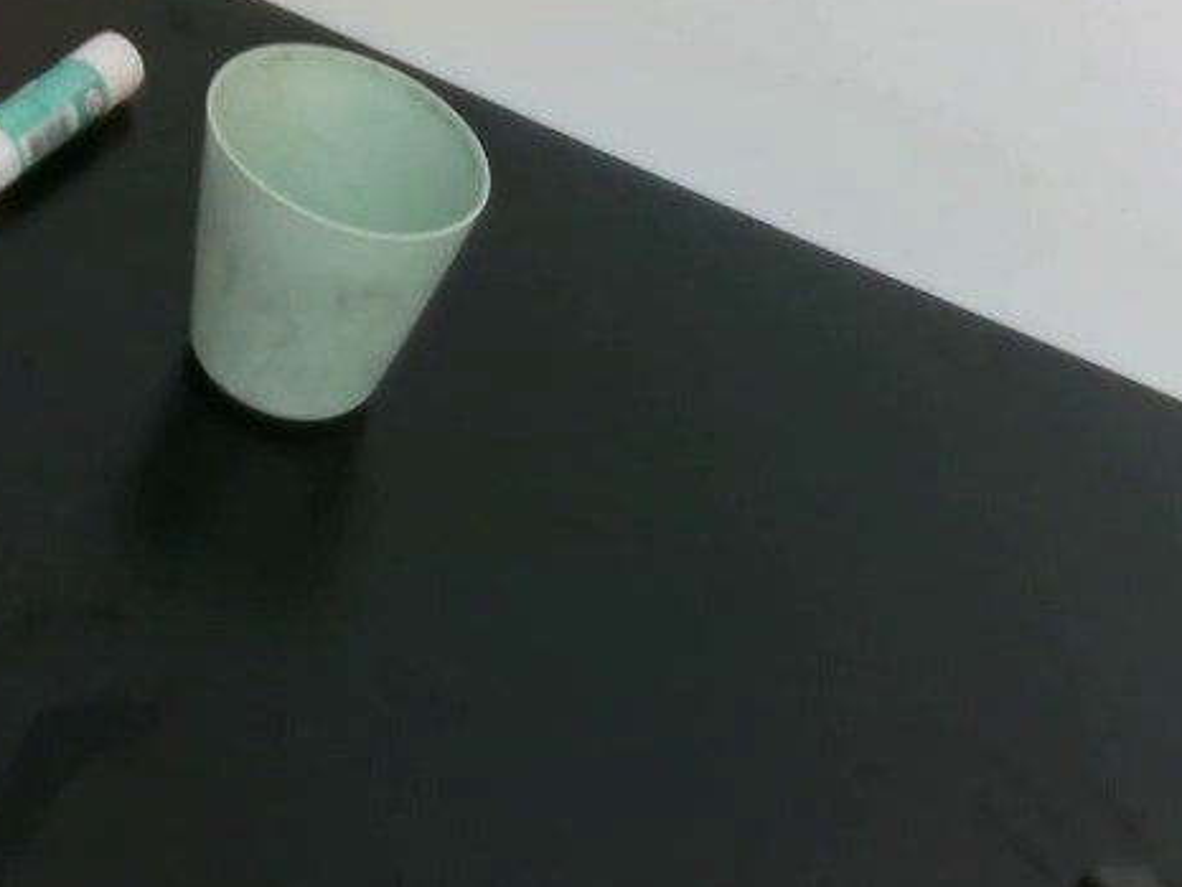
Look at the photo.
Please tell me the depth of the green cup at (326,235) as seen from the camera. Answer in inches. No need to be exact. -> 16 inches
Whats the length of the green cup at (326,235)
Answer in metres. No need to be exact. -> 0.11 metres
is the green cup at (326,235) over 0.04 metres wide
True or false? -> true
